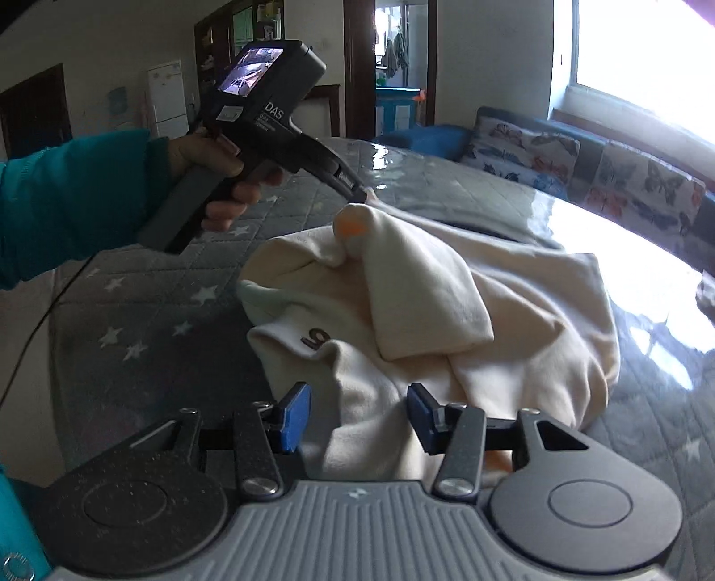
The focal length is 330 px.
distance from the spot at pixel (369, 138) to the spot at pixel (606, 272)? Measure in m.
2.797

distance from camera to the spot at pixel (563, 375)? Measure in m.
0.155

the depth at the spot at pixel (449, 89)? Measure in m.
1.767

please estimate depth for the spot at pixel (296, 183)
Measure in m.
0.480

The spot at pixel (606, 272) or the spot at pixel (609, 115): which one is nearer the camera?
spot at pixel (606, 272)

